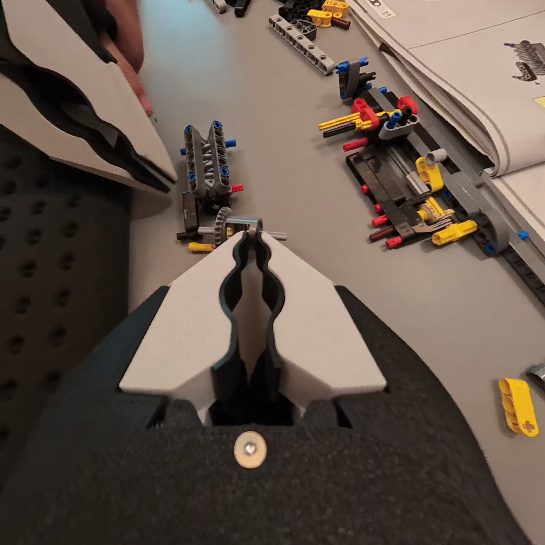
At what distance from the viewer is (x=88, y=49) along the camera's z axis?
0.12m

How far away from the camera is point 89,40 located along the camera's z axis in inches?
4.58

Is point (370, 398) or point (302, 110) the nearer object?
point (370, 398)

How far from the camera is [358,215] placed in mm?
177

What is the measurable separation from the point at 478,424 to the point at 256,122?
8.99 inches

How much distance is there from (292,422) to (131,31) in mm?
240

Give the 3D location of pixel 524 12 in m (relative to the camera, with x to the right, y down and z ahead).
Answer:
(0.199, -0.207, 0.221)

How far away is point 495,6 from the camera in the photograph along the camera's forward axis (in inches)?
8.93

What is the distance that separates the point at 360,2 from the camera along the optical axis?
241 millimetres

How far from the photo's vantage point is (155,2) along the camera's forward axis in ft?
0.86

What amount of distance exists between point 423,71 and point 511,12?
11.0 centimetres

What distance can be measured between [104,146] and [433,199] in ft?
0.65

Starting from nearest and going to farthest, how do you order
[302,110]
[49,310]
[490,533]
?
[490,533], [49,310], [302,110]

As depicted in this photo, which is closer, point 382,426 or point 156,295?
point 382,426

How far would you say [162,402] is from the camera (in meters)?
0.06

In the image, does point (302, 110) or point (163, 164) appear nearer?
point (163, 164)

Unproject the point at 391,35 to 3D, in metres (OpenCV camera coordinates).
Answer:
(0.096, -0.193, 0.220)

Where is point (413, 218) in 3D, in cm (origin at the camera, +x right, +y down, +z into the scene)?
(8.2, -3.3, 16.6)

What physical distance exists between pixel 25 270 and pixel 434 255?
242 mm

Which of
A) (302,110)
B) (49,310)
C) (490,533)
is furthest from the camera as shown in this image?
(302,110)

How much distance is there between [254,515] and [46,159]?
232 mm

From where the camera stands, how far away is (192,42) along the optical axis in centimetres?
24.0

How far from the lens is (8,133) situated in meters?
0.13
